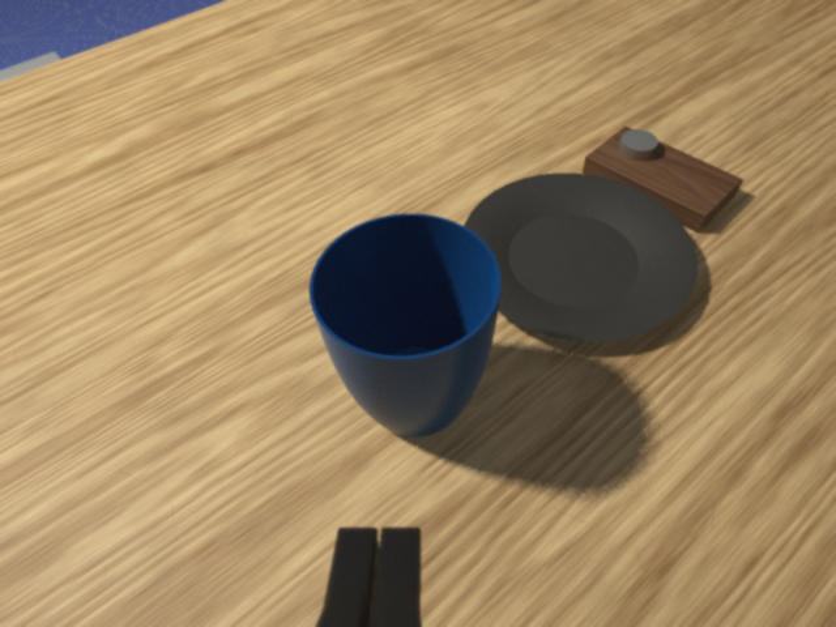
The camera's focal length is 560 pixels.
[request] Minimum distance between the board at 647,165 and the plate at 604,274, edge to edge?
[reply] ~0.2 in
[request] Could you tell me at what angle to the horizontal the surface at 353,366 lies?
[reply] ~89°
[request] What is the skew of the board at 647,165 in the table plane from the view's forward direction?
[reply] ~40°
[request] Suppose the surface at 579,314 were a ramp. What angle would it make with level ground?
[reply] ~22°
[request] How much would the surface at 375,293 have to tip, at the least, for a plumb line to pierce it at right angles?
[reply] ~84°
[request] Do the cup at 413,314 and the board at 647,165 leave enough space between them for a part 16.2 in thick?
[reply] no
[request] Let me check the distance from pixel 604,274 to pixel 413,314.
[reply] ~6.0 in
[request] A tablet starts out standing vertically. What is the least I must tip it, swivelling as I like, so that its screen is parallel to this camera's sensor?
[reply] ~52°
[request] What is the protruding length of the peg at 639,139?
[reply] ~0.4 in
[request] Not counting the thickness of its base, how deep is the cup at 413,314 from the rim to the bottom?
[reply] ~4.2 in
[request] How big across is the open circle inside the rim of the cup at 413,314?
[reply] ~3.6 in
